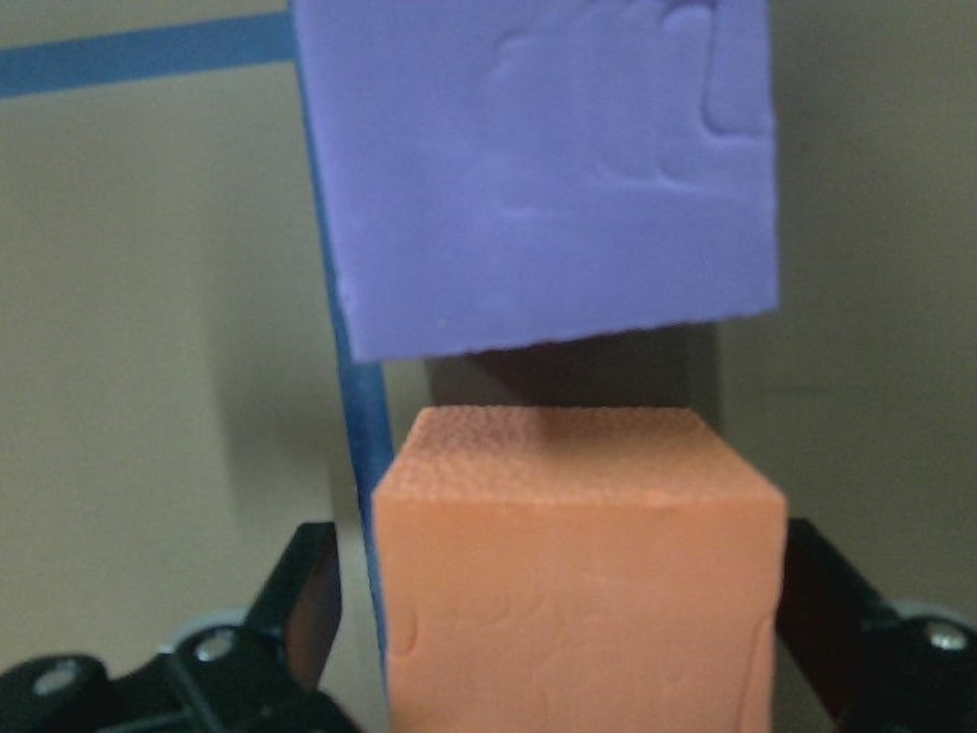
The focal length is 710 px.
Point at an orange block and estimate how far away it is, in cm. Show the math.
Position in the image: (582, 579)
Edges: (380, 569), (782, 569)
Apparent size = 782 − 380 = 402 px
Physical size ≈ 5.9 cm
Depth = focal length × physical size ÷ apparent size = 710 × 5.9 ÷ 402 = 10.4 cm
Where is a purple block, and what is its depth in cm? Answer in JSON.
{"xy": [550, 170], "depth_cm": 9.3}
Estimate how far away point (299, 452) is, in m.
0.165
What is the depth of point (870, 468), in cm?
16.1
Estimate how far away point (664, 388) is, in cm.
15.9
